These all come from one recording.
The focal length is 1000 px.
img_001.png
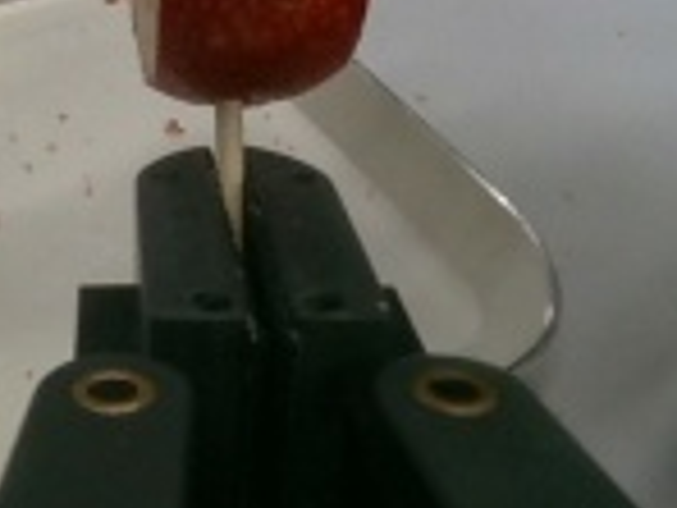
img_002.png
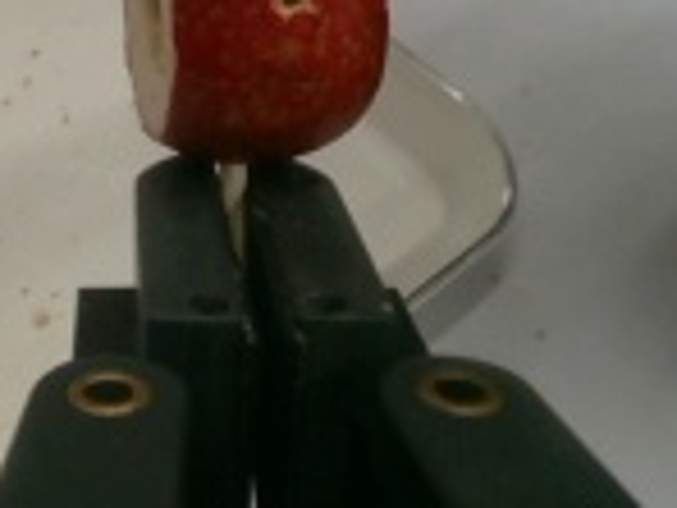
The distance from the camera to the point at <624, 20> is 31 cm.
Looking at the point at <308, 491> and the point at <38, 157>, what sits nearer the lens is the point at <308, 491>.
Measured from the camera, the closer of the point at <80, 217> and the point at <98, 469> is the point at <98, 469>.
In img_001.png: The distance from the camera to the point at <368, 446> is 7 cm.
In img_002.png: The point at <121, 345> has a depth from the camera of 8 cm.
